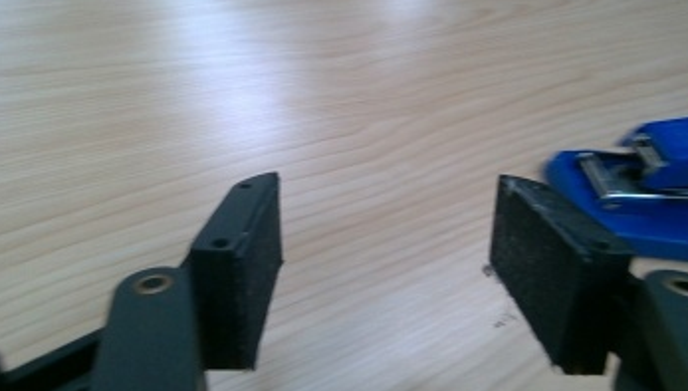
The distance from the camera to point (357, 264) is 5.8 inches.
Of the two, point (623, 80) and point (284, 173), the one nearest the camera is point (284, 173).
In camera coordinates, point (597, 326) has a depth of 2.8 inches.
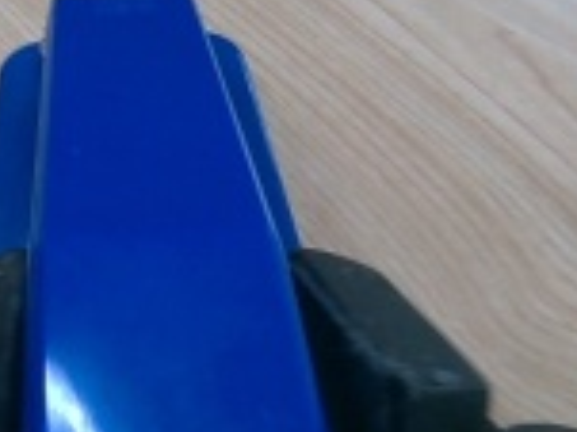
The distance from the camera to the glossy blue stapler located at (166, 376) is 2.6 inches.
Of the two, point (21, 349) and point (575, 261), the one nearest the camera is point (21, 349).
In camera coordinates, point (525, 326) has a depth of 5.8 inches.
